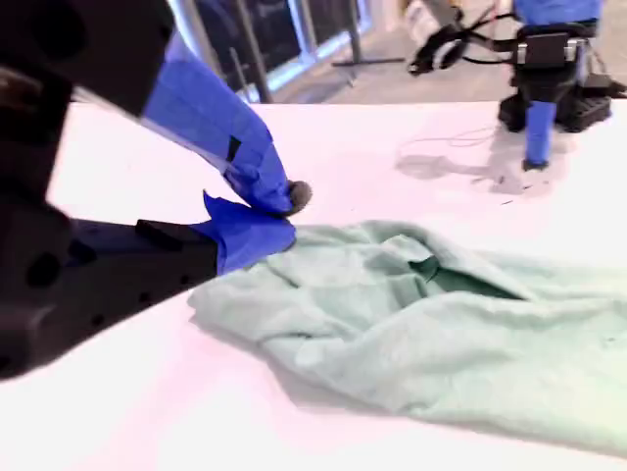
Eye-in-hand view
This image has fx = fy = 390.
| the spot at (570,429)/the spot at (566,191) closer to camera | the spot at (570,429) |
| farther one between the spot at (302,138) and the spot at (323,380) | the spot at (302,138) |
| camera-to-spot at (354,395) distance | 13.6 centimeters |
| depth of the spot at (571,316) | 14.1 centimeters |
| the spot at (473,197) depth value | 23.0 centimeters |
